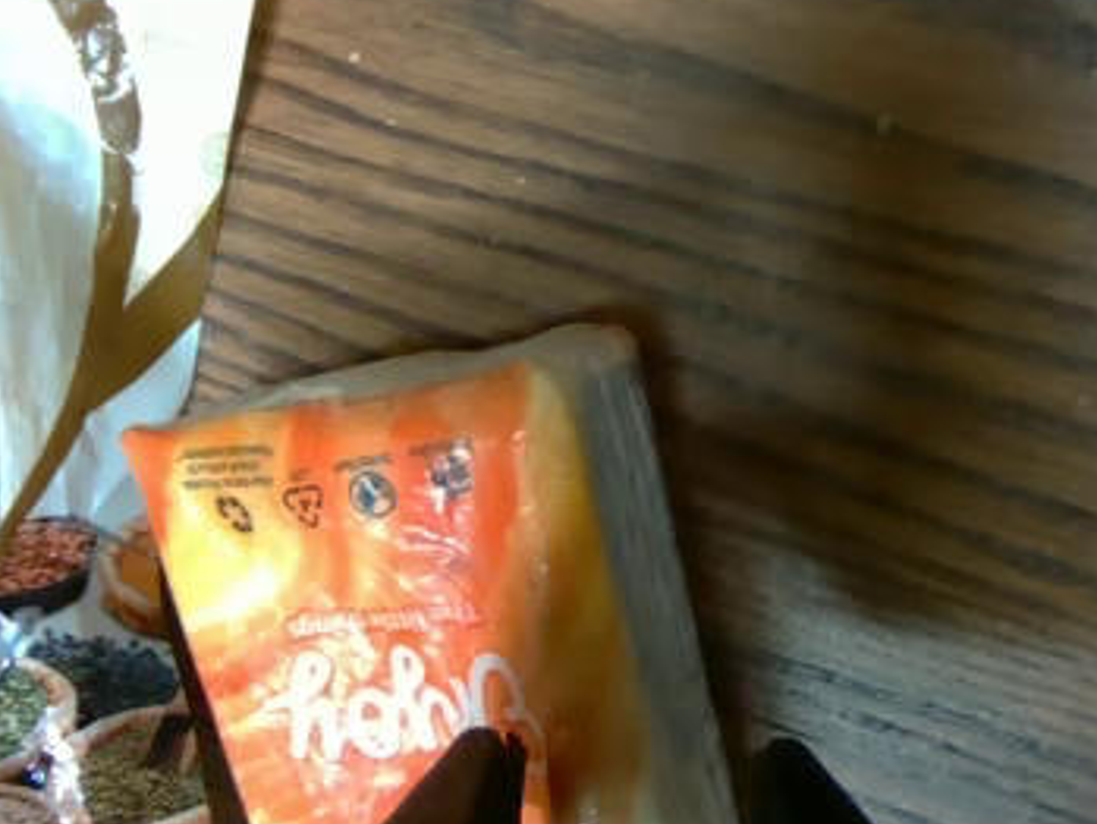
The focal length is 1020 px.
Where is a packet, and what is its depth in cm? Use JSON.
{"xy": [410, 517], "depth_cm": 9.8}
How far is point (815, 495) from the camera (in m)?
0.110
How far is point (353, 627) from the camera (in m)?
0.103
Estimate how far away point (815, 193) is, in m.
0.103
